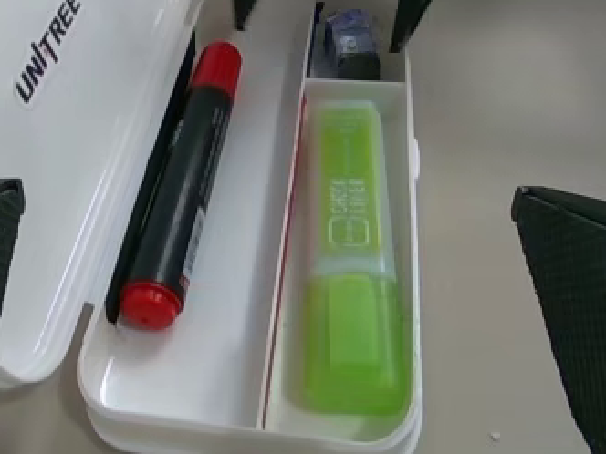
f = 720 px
How far is point column 134, row 361 from me, looking through this camera in cm? No need to be exact. Tell me briefly.
19 centimeters.
Compute the norm of the vector from the slim red marker located at column 181, row 185 to the thick pale green translucent marker located at column 349, row 267. Use cm. No need to be exact. Tell me briefly.
approx 6 centimeters
Depth estimate for the thick pale green translucent marker located at column 349, row 267, please. Use cm. No need to be exact. Tell me briefly.
That's 21 centimeters.
distance from camera to the slim red marker located at column 181, row 185 in cm? No need to be exact. Tell me briefly.
The camera is 22 centimeters from the slim red marker located at column 181, row 185.
Point column 588, row 103 — depth in cm? No need to be exact. Tell me briefly.
Estimated at 28 centimeters.
